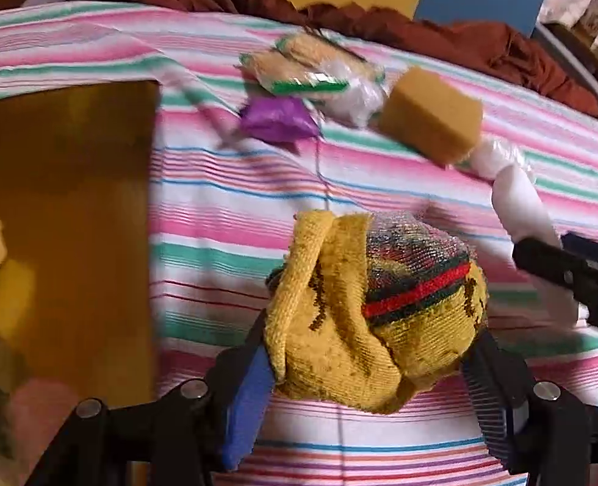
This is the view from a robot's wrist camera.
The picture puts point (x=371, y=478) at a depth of 153 mm.
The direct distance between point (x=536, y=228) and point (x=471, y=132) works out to 126 mm.
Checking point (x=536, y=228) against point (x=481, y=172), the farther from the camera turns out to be point (x=481, y=172).
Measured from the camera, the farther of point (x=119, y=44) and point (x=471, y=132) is point (x=119, y=44).
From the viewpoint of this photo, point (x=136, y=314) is 186 mm away.
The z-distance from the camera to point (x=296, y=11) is 432 mm.
